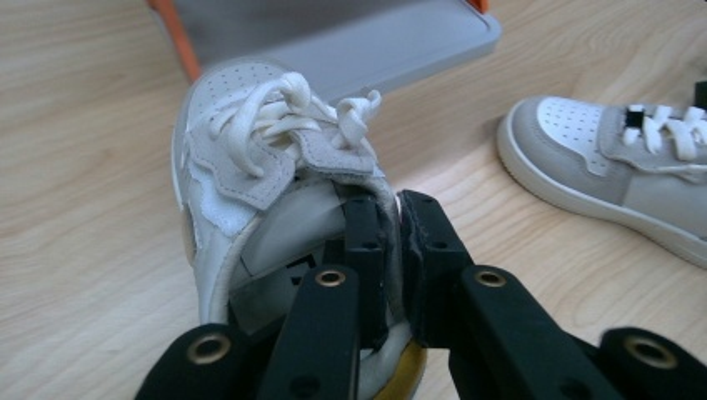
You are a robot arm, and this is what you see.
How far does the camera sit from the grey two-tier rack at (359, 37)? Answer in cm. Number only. 27.7
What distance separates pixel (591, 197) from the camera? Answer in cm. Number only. 20.7
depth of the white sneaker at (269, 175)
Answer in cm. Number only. 9.5
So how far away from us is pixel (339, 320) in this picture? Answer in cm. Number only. 6.0
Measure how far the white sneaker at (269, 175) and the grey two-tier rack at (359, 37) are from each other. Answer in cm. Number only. 22.0
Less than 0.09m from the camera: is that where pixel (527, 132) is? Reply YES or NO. NO
